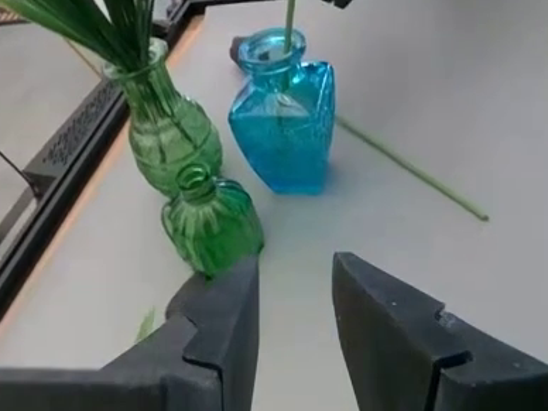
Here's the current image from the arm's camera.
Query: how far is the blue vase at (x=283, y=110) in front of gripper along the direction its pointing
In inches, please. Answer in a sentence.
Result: The gripper's remaining advance to be level with the blue vase at (x=283, y=110) is 8.9 inches.
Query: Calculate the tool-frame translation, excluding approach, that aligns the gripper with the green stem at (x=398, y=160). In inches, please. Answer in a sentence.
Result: The sideways and vertical offset from the gripper's axis to the green stem at (x=398, y=160) is 4.4 inches right and 1.7 inches down.
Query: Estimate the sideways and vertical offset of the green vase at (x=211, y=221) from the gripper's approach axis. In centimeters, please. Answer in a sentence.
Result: Aligning the claw with the green vase at (x=211, y=221) in the gripper frame takes 4.1 centimeters left and 6.6 centimeters down.
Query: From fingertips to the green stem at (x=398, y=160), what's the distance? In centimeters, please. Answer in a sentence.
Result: The gap from the gripper tips to the green stem at (x=398, y=160) is around 30.3 centimeters.
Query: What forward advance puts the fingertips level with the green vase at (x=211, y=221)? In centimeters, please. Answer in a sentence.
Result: Measured along the approach axis, the fingertips are short of the green vase at (x=211, y=221) by 20.0 centimeters.
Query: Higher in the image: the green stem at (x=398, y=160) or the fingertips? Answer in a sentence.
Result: In the image, the green stem at (x=398, y=160) appears higher than the fingertips.
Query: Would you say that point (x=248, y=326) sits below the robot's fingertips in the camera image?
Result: Yes.
